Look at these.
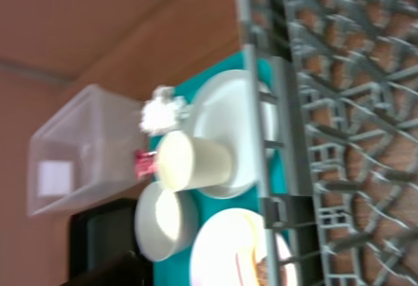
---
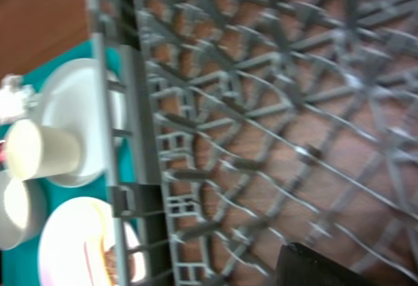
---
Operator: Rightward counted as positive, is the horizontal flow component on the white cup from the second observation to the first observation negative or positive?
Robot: Positive.
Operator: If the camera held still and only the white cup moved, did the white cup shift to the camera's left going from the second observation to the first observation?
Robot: No.
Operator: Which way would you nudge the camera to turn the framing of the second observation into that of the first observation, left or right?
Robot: Left.
